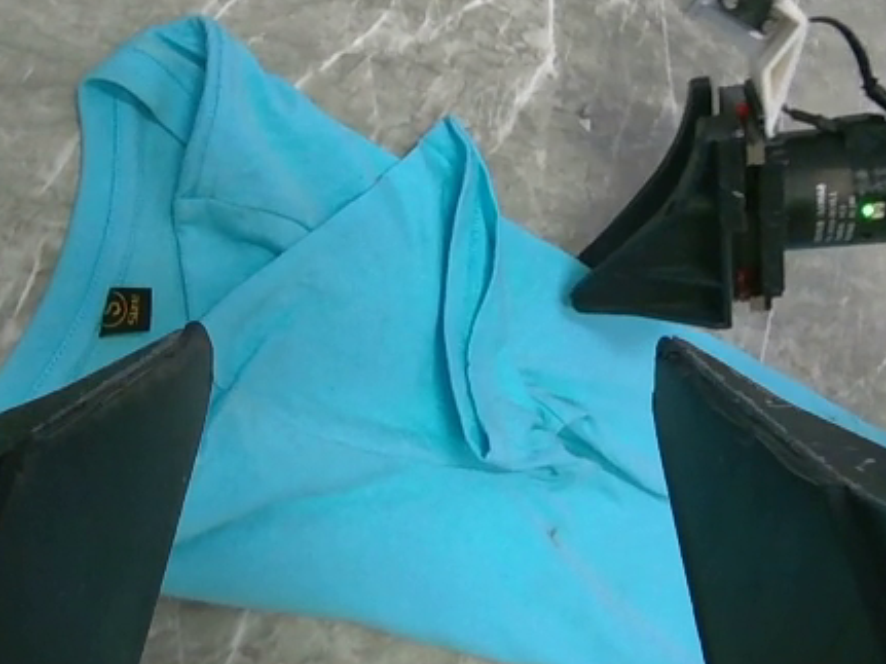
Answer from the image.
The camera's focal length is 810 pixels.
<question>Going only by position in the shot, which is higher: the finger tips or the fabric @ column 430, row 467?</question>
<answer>The finger tips.</answer>
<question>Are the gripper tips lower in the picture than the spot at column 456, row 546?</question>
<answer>No.</answer>
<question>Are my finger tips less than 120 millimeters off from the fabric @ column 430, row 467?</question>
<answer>No.</answer>
